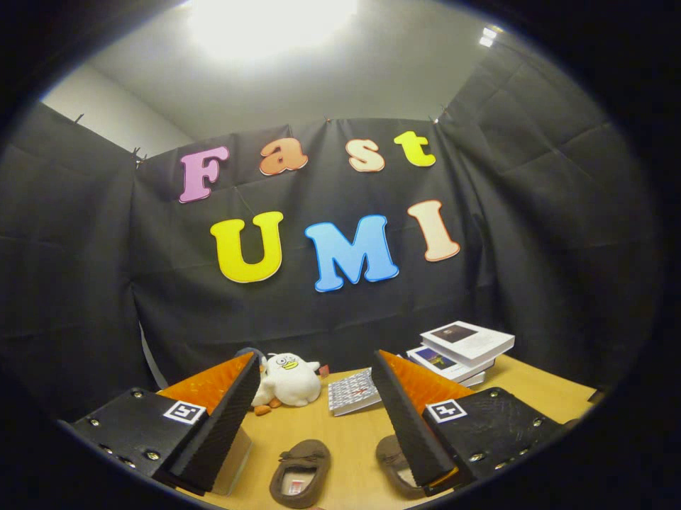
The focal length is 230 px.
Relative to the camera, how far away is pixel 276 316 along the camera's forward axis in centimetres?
89.1

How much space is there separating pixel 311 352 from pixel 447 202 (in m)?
0.980

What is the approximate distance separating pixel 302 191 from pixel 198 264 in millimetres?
598

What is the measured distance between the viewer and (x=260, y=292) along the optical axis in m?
0.904

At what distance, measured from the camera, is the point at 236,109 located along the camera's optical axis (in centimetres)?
189.3

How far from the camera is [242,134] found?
3.346 feet

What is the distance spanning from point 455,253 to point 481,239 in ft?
0.500

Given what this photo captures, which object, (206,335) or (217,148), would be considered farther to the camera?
(217,148)

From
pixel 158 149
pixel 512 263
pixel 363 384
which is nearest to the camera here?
pixel 363 384

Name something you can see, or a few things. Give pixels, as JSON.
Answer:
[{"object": "shoes", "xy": [301, 473]}, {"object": "table", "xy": [538, 393]}]

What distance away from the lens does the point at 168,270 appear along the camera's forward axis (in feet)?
2.762

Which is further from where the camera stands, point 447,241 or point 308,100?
point 308,100

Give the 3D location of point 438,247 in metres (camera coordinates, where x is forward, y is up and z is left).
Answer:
(0.963, 0.040, -0.434)

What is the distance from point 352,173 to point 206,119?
230.0cm

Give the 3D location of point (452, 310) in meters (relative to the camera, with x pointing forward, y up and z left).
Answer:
(0.921, -0.274, -0.500)

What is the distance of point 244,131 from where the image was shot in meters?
1.024

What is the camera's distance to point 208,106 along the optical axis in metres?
1.758

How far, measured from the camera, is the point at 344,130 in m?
1.065
